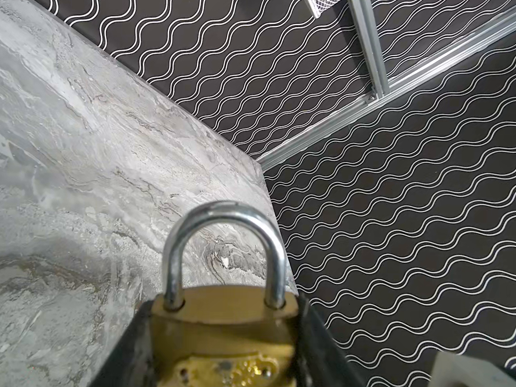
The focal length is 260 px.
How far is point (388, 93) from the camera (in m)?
0.723
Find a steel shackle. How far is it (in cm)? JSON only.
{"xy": [215, 212], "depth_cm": 8.1}
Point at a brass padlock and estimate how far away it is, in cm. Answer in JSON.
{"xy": [233, 377], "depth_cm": 6.9}
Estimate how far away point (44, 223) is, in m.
0.255
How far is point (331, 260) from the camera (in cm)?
69.4
